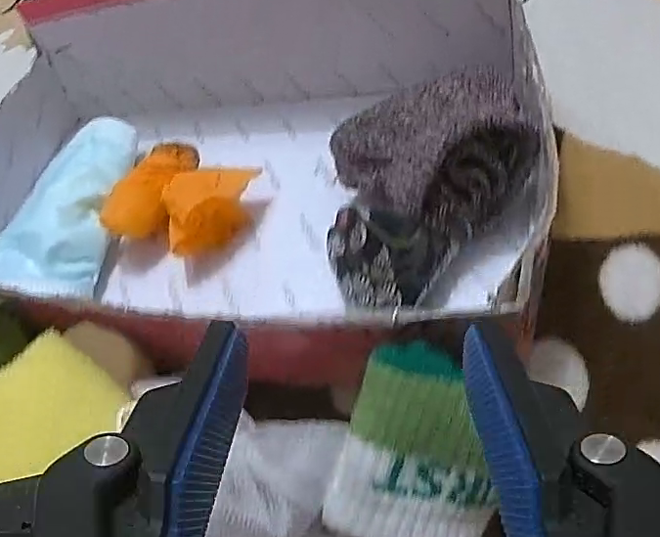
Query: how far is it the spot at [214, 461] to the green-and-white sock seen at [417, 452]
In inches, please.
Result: 2.6 in
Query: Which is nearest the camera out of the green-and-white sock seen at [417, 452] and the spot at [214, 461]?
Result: The spot at [214, 461]
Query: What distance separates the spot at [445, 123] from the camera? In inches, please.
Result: 8.1 in
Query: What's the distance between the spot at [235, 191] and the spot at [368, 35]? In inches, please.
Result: 3.9 in
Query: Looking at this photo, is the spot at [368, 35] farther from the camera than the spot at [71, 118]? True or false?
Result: False
